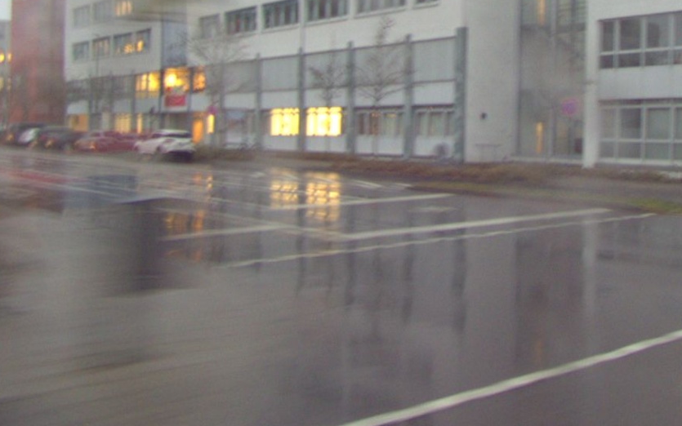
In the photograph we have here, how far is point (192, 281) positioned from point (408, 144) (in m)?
37.0

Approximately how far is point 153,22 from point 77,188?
51137mm

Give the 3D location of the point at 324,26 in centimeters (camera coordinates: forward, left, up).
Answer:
(5147, 102, 1151)

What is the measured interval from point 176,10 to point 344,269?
6261cm

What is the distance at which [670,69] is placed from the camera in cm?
3248

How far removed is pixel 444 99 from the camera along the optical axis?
142ft

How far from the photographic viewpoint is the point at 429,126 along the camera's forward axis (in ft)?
146

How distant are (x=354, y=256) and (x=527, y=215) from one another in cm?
639

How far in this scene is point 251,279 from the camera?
9.47 meters

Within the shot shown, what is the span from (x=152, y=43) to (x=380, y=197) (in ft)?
184

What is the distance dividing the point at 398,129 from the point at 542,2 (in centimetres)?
1129

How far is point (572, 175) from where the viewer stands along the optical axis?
31.1 metres

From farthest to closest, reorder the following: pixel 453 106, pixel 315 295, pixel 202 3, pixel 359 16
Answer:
pixel 202 3 > pixel 315 295 > pixel 359 16 > pixel 453 106

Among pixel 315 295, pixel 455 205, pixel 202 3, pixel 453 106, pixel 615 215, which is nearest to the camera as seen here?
pixel 615 215

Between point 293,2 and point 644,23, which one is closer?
point 644,23

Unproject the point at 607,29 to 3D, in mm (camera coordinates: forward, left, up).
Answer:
(35811, -12215, 8071)

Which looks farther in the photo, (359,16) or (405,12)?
(359,16)

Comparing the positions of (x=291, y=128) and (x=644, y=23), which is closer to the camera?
(x=644, y=23)

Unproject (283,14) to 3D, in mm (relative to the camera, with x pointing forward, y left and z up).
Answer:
(55645, 3944, 13189)

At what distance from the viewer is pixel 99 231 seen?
13263mm

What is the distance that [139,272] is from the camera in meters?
9.59

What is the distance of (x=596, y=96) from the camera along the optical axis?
116ft

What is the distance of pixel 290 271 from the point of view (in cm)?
995
